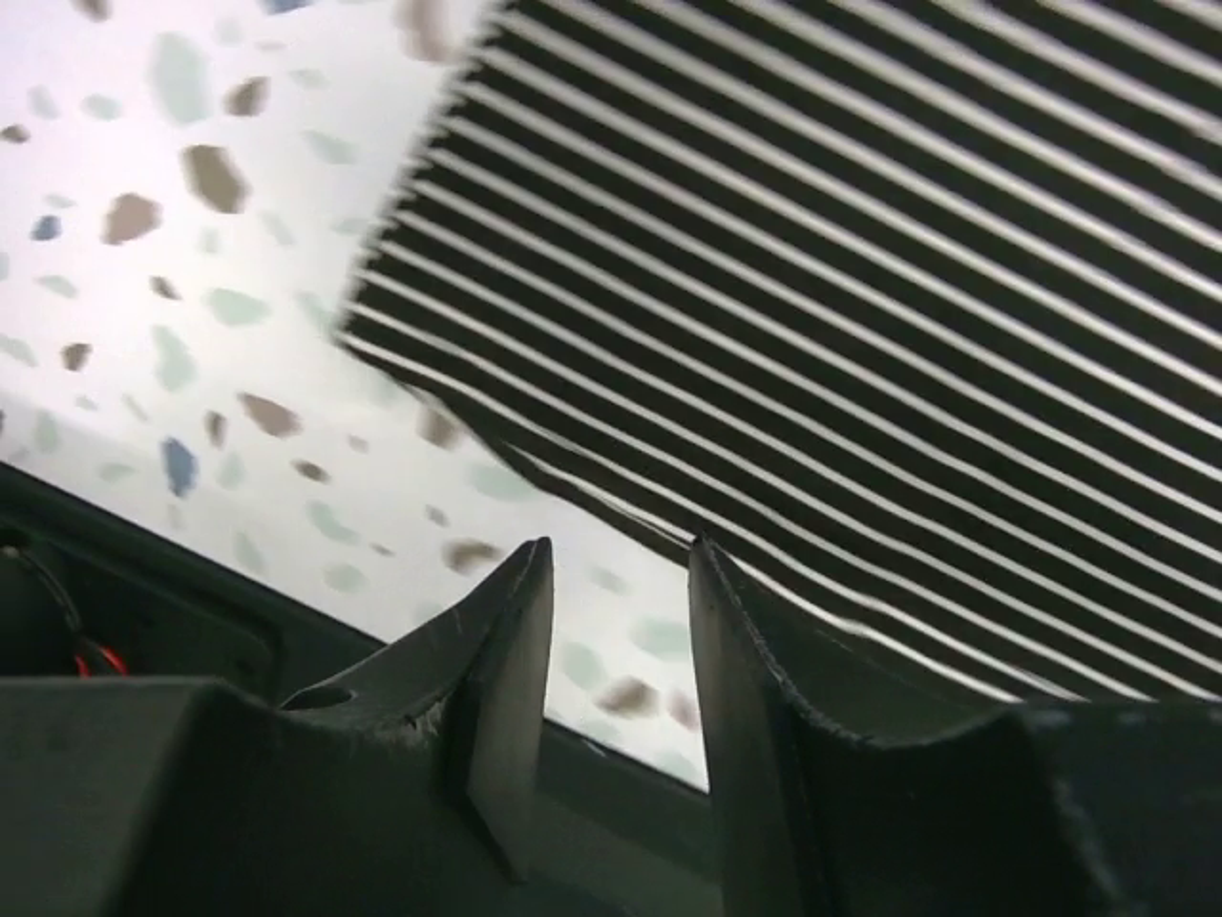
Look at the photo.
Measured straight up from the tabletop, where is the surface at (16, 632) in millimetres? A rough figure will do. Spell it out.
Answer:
Thirty-six millimetres.
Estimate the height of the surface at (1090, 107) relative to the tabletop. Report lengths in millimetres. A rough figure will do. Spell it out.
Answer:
Zero millimetres.
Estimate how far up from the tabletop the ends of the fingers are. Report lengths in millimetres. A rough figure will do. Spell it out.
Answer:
Eighty-two millimetres.
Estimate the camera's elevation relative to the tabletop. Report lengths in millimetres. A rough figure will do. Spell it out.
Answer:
Two hundred fourteen millimetres.
